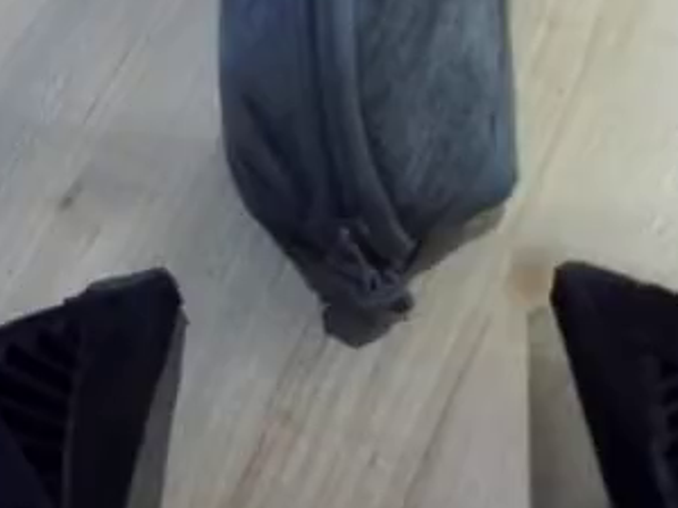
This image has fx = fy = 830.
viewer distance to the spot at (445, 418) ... 8.5 inches
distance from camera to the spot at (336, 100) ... 6.6 inches
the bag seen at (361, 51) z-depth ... 6.4 inches
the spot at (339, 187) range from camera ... 7.1 inches
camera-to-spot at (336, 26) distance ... 6.3 inches
